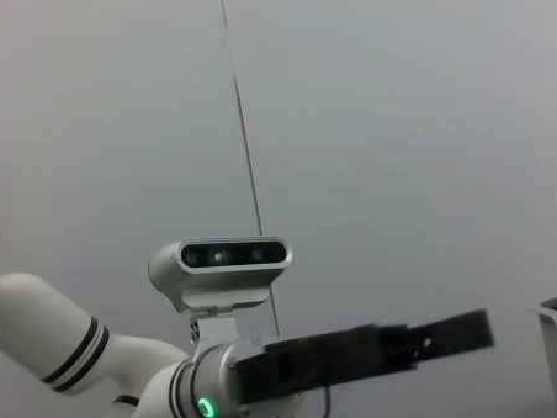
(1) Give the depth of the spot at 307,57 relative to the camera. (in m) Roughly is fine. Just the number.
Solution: 0.84
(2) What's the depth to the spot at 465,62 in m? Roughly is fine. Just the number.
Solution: 0.85
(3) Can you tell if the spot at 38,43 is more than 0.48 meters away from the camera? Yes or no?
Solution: Yes.
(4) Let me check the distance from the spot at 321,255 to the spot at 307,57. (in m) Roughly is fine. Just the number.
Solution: 0.22
